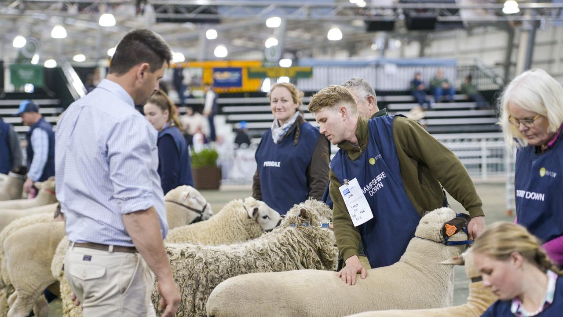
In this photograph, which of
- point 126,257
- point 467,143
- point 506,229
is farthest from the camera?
point 467,143

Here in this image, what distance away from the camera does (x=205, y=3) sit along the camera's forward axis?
60.6 ft

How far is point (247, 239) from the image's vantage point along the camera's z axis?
464 cm

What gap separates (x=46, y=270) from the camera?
485 cm

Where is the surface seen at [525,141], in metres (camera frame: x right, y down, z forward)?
(1.00, -0.07, 2.42)

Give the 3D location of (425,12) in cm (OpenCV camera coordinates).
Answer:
(457, -463, 1872)

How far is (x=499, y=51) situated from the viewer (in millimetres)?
30453

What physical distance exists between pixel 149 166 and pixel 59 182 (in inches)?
15.2

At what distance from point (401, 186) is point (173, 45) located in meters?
39.4

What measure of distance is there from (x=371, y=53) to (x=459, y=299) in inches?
1410

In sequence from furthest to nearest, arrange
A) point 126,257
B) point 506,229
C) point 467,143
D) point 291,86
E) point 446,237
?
point 467,143 → point 291,86 → point 446,237 → point 126,257 → point 506,229

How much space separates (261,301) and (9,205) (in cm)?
466

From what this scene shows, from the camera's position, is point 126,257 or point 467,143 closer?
point 126,257

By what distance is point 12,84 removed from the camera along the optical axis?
21578 millimetres

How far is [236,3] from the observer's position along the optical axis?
58.0 feet

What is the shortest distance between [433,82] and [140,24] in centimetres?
1841

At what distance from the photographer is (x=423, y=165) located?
3.17 m

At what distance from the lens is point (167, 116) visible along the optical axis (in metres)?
5.00

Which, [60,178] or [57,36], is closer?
[60,178]

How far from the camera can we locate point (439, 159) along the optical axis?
3.01 metres

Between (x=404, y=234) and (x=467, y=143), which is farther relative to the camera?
(x=467, y=143)

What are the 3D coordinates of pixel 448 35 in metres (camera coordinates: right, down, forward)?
(9.54, -7.05, 33.62)

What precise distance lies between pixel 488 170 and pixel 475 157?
680mm
